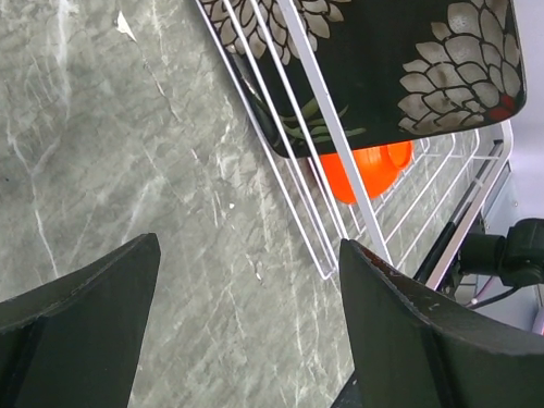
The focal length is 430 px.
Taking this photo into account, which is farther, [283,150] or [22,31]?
[283,150]

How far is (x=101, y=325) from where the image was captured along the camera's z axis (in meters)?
0.10

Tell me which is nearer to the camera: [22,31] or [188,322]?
[22,31]

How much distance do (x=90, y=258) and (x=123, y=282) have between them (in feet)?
0.61

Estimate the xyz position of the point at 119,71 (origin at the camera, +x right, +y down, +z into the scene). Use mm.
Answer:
(-107, -93, 294)

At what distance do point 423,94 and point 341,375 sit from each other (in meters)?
0.33

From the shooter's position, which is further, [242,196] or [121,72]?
[242,196]

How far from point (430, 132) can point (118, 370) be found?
0.22 m

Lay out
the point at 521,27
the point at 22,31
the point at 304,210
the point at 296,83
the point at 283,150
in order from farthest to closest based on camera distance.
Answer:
1. the point at 521,27
2. the point at 304,210
3. the point at 283,150
4. the point at 296,83
5. the point at 22,31

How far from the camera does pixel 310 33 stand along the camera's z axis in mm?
289

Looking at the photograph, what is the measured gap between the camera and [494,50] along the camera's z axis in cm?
22.0

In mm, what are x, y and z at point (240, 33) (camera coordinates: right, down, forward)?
(-22, -120, 295)

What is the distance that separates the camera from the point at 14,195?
24.9 cm

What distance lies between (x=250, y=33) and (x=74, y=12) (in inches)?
4.73

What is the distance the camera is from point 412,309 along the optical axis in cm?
8.6

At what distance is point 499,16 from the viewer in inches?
8.20

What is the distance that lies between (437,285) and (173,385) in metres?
0.42

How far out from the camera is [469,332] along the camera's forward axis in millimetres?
72

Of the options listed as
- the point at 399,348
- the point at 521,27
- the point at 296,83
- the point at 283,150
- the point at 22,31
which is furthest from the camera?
the point at 521,27

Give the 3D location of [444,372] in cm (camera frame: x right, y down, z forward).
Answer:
(2.6, 2.5, 6.4)

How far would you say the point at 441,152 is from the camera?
0.64 meters

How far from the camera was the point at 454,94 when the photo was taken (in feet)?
0.81

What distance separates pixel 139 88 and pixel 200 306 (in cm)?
17.4
